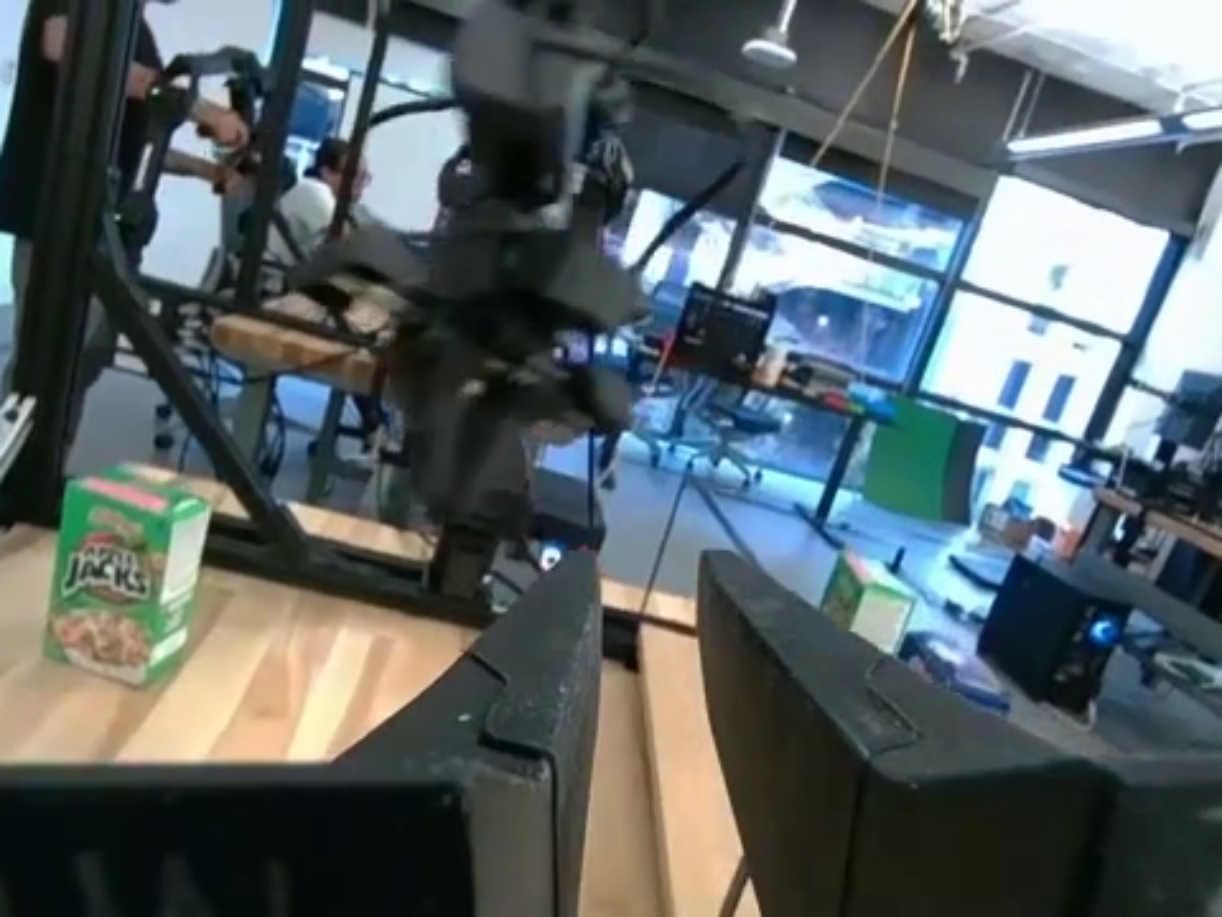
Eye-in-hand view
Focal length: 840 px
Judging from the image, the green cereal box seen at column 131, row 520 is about 12.8cm long.
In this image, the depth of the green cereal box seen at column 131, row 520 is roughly 50.5cm.
